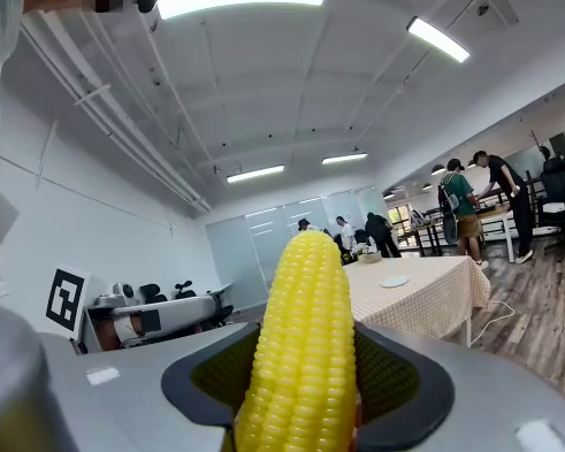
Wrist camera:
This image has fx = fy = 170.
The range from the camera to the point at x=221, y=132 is 3264 mm.
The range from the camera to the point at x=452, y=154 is 2796 mm.
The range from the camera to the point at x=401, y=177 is 4124 mm.
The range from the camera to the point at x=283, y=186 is 4764 mm.
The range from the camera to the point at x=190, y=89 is 2117 mm.
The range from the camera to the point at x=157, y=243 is 2528 mm.
